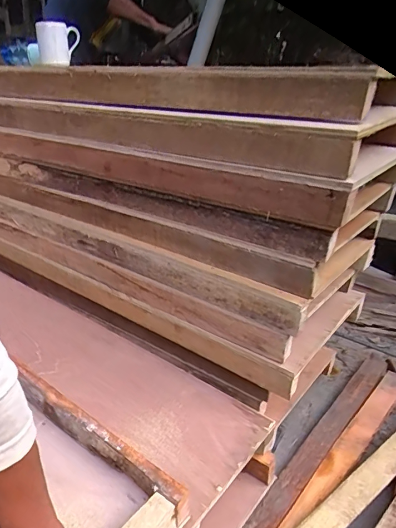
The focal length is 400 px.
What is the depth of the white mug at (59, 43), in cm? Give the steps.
Edges: (36, 39), (80, 39)
Actual size: about 12.3 cm
Size in pixels = 80 - 36 = 44 px
Depth = focal length * actual size / size in pixels = 400 * 12.3 / 44 = 111.8 cm
